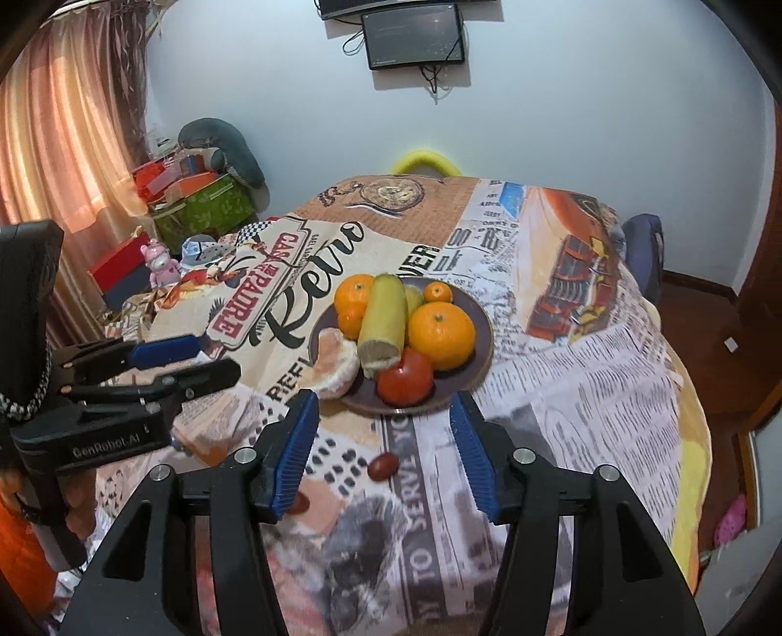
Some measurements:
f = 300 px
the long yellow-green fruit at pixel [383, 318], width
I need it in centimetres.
3.6 cm
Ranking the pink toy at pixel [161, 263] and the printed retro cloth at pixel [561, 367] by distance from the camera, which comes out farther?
the pink toy
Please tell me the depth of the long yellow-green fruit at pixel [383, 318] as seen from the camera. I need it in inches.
9.5 in
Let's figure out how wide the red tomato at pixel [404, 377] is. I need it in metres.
0.051 m
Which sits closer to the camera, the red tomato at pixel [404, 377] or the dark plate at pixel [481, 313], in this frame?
the red tomato
